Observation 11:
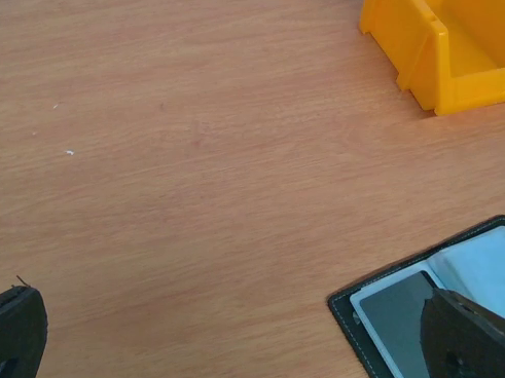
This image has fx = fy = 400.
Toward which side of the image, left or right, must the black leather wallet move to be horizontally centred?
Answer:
Left.
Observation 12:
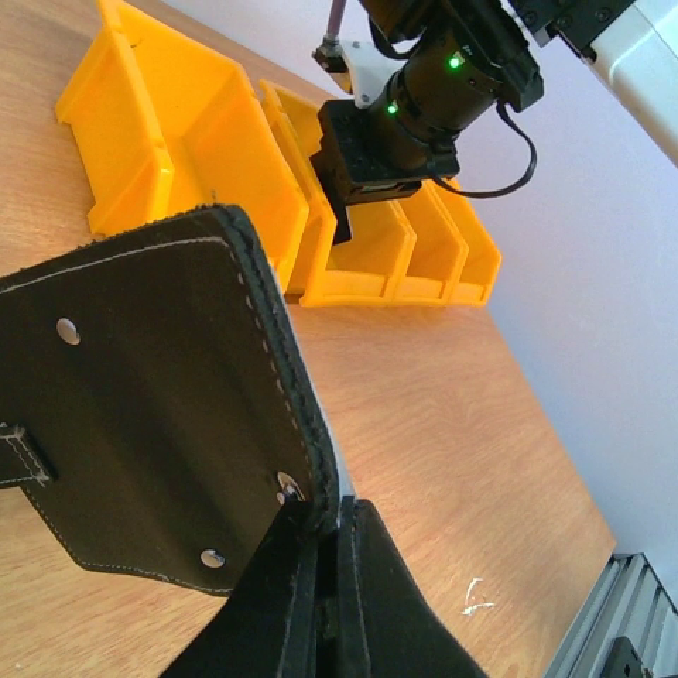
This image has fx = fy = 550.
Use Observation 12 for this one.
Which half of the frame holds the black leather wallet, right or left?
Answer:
Left.
